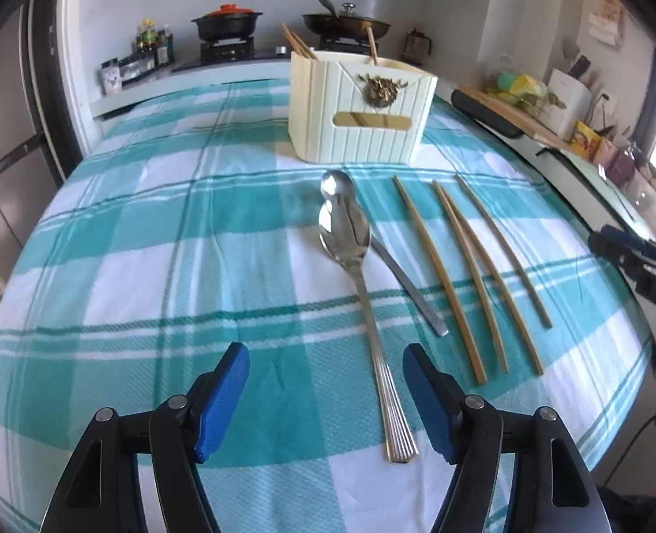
Input: what is distance between the ridged handle at (371, 320) and the flat handle at (408, 285)
Tell me briefly.
Output: Best guess: 1.8 inches.
Input: what is distance between the cream ribbed holder at (362, 117) and pixel (253, 130)
Tell me briefly.
Output: Best guess: 6.9 inches.
Input: what is distance between pixel (319, 216) and pixel (413, 91)
Tell me briefly.
Output: Best guess: 7.2 inches.
